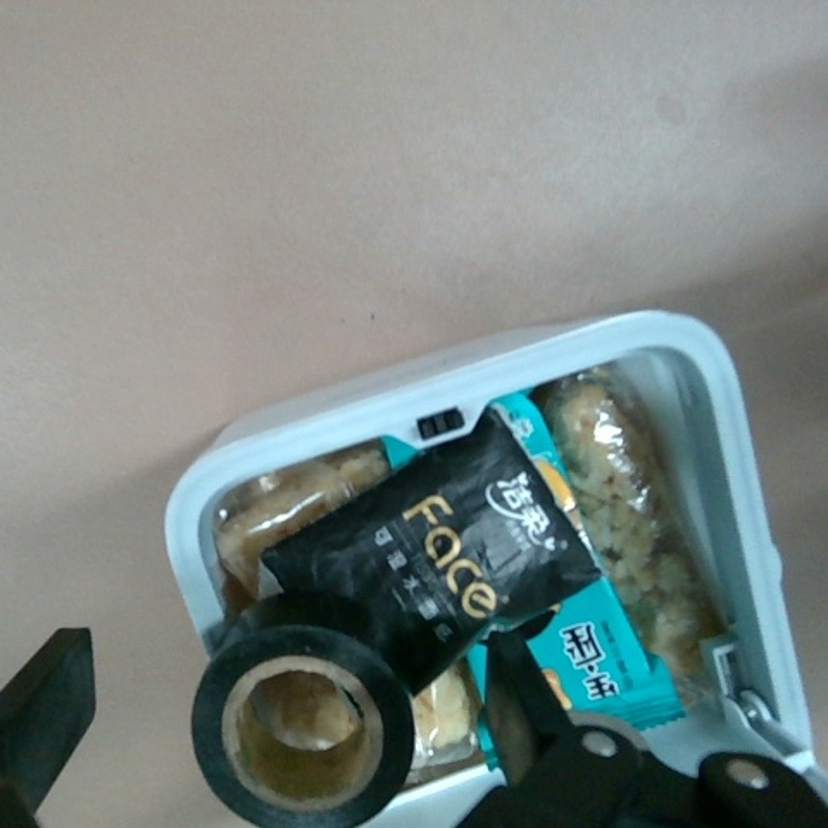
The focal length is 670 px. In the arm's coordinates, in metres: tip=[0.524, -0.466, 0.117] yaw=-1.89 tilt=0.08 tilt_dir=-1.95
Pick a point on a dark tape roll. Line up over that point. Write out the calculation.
Dark tape roll: pixel (275, 784)
Spot straight below the gripper: (289, 674)
Gap right in the image ≈ -0.004 m
Gap up in the image ≈ -0.020 m
Image right, in the arm's axes = (cos(yaw), sin(yaw)) = (cos(-1.89), sin(-1.89)) = (-0.314, -0.949)
Image up, in the arm's axes = (-sin(yaw), cos(yaw)) = (0.949, -0.314)
Move = gap right * image right + gap up * image up = -0.004 * (-0.314, -0.949) + (-0.020) * (0.949, -0.314) = (-0.018, 0.010) m
Goal = tip + move = (0.524, -0.466) + (-0.018, 0.010) = (0.506, -0.456) m
Distance to move = sqrt((-0.018)^2 + 0.010^2) = 0.021 m
Already lined up (within 0.02 m)? 0.021 >= 0.02, so no
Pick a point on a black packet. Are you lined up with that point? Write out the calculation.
Black packet: pixel (461, 542)
Spot straight below the gripper: (289, 674)
Gap right in the image ≈ 0.045 m
Gap up in the image ≈ 0.030 m
Image right, in the arm's axes = (cos(yaw), sin(yaw)) = (cos(-1.89), sin(-1.89)) = (-0.314, -0.949)
Image up, in the arm's axes = (-sin(yaw), cos(yaw)) = (0.949, -0.314)
Move = gap right * image right + gap up * image up = 0.045 * (-0.314, -0.949) + 0.030 * (0.949, -0.314) = (0.014, -0.052) m
Goal = tip + move = (0.524, -0.466) + (0.014, -0.052) = (0.538, -0.518) m
Distance to move = sqrt(0.014^2 + (-0.052)^2) = 0.054 m
Lined up (within 0.02 m)? 0.054 >= 0.02, so no
